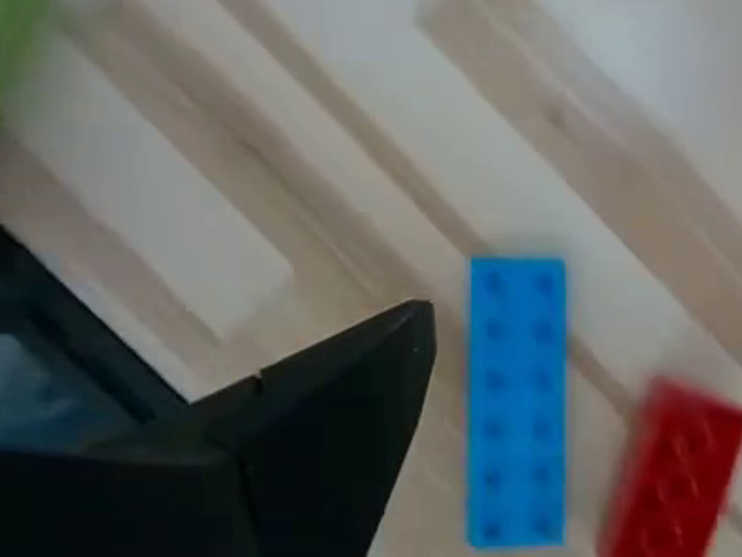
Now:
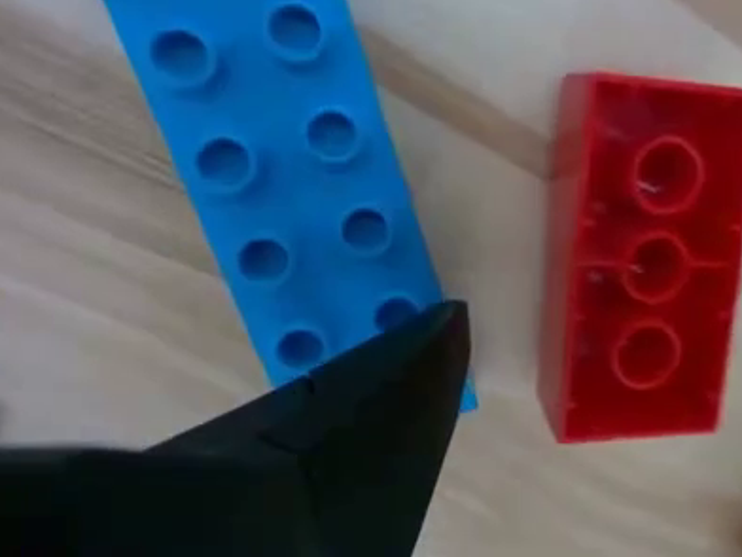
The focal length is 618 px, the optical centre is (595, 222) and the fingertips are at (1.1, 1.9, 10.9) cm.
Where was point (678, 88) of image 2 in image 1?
[709, 403]
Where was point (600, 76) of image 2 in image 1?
[672, 384]
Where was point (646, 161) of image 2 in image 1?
[683, 431]
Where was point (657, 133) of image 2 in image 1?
[694, 421]
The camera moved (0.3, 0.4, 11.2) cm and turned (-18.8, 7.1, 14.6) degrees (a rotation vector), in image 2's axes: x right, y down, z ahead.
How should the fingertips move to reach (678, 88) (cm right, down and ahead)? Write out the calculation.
Same point in image 1: (709, 403)
Lens distortion: small
With the camera's turn undone = (709, 403) rotated by (18.8, -7.1, -14.6) degrees = (643, 173)
Shift in y = 173 - 88 = 85 px
Pixels from centre = 173 - 222 = -49 px
Depth = (focal length * move down - pixels from centre * move ahead) / shift = (618 * 0.4 - (-49) * 11.2) / 85 = (247.2 - (-548.8)) / 85 = 796 / 85 = 9.4 cm
Right of the camera = (x - centre x) * depth / focal length = (678 - 595) * 9.4 / 618 = 1.3 cm
Down from the camera = (y - centre y) * depth / focal length = (88 - 222) * 9.4 / 618 = -2.0 cm
Offset = (right, down, depth) - fingertips = (1.3, -2.0, 9.4) - (1.1, 1.9, 10.9) = (0.2, -3.9, -1.5) cm
Between the fingers? no
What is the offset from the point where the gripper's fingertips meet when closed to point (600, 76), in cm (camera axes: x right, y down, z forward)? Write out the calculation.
Same point in image 1: (672, 384)
Lens distortion: small
With the camera's turn undone = (672, 384) rotated by (18.8, -7.1, -14.6) degrees = (606, 165)
Shift in y = 165 - 76 = 89 px
Pixels from centre = 165 - 222 = -57 px
Depth = (focal length * move down - pixels from centre * move ahead) / shift = (618 * 0.4 - (-57) * 11.2) / 89 = (247.2 - (-638.4)) / 89 = 885.6 / 89 = 10.0 cm
Right of the camera = (x - centre x) * depth / focal length = (600 - 595) * 10.0 / 618 = 0.1 cm
Down from the camera = (y - centre y) * depth / focal length = (76 - 222) * 10.0 / 618 = -2.4 cm
Offset = (right, down, depth) - fingertips = (0.1, -2.4, 10.0) - (1.1, 1.9, 10.9) = (-1.0, -4.3, -0.9) cm
Between the fingers? no
